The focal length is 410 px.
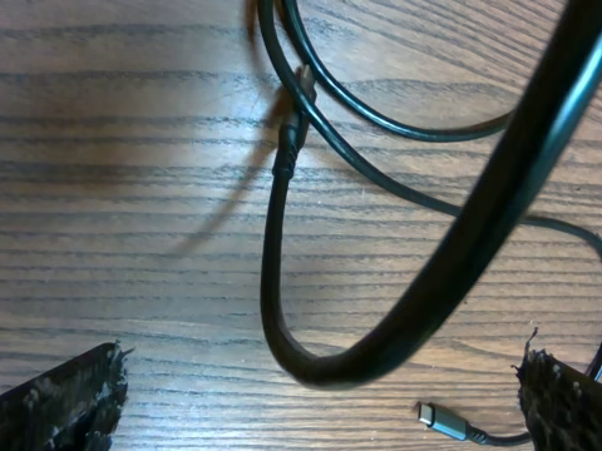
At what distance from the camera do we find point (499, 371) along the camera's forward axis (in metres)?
0.21

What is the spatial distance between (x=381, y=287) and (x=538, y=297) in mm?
96

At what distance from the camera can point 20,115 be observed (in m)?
0.13

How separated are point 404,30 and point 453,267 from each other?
5.32 inches

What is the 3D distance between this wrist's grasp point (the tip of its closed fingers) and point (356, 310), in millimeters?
84

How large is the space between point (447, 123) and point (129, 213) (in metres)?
0.13

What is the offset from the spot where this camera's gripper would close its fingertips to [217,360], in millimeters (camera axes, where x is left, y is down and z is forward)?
(39, 19, 68)

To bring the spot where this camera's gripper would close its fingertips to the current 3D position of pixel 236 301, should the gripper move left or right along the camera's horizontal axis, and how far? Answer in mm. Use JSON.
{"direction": "left", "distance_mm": 31}

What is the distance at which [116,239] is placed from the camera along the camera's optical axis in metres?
0.14

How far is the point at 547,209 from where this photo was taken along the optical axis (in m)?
0.20

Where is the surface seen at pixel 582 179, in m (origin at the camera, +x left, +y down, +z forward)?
(-0.144, -0.024, 0.197)

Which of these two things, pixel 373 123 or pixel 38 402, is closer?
pixel 38 402

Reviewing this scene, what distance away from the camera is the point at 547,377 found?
83 millimetres

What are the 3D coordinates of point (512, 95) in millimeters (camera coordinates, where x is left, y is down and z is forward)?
(-94, -58, 174)

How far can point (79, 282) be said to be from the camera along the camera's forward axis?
5.62 inches

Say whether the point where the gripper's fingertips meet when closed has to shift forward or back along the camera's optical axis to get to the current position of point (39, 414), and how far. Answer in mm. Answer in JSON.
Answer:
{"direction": "back", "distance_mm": 25}

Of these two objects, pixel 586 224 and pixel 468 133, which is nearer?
pixel 468 133

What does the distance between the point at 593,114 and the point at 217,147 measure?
0.18m

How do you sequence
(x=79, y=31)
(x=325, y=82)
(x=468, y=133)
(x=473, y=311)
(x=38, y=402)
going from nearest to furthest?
(x=38, y=402) → (x=79, y=31) → (x=325, y=82) → (x=468, y=133) → (x=473, y=311)

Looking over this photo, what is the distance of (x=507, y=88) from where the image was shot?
17.3 centimetres

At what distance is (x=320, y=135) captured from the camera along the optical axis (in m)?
0.15

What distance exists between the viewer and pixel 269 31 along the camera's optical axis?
0.14 metres

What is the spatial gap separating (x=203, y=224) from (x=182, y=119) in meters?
0.04

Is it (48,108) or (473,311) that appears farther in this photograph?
(473,311)

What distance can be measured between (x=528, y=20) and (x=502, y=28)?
15 millimetres

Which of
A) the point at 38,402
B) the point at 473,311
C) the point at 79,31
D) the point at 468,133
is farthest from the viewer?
the point at 473,311

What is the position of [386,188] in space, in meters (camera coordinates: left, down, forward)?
(-0.036, -0.015, 0.166)
